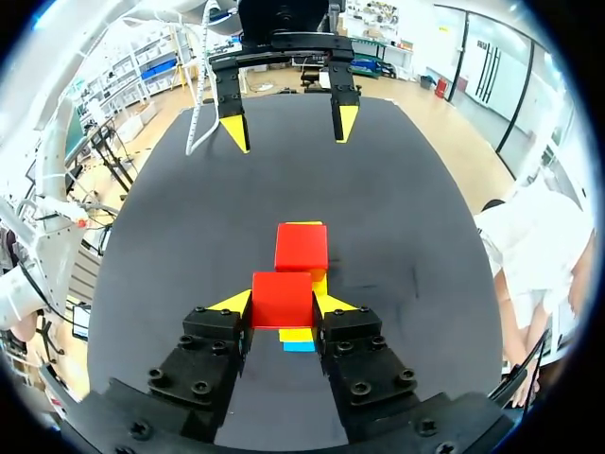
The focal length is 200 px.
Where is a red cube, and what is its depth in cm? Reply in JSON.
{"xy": [301, 248], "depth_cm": 11.6}
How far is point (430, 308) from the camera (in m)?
0.18
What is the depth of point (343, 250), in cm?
23.8
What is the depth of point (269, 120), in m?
0.41
